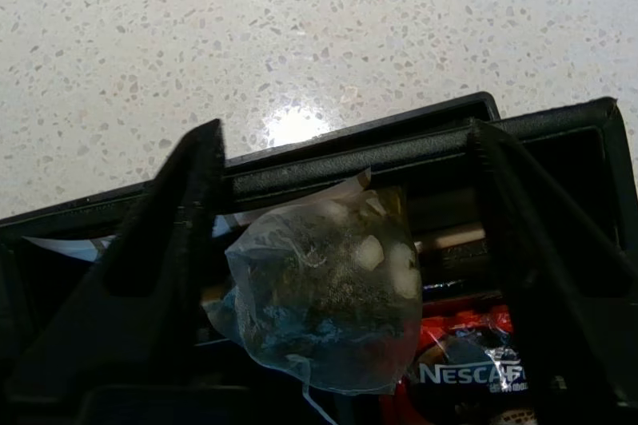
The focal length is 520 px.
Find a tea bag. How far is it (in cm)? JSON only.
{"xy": [324, 294], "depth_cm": 11.4}
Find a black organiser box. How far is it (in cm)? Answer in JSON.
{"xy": [348, 165], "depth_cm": 12.8}
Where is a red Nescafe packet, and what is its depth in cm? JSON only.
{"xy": [469, 365], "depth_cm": 15.6}
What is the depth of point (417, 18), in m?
0.240
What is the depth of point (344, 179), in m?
0.127
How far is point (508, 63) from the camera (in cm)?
23.7
